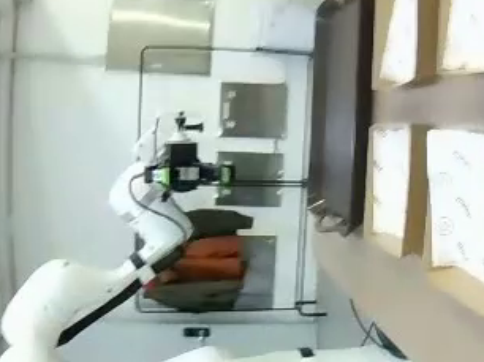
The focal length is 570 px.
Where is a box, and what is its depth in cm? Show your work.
Position in the image: (459, 280)
Endpoints: (474, 308), (481, 130)
Apparent size = sqrt((481 - 474)^2 + (308 - 130)^2) = 178 px
Physical size: about 14.9 cm
Depth = focal length * physical size / apparent size = 570 * 14.9 / 178 = 47.7 cm
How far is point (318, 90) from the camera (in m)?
1.08
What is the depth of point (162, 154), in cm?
98.1
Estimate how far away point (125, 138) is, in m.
4.19
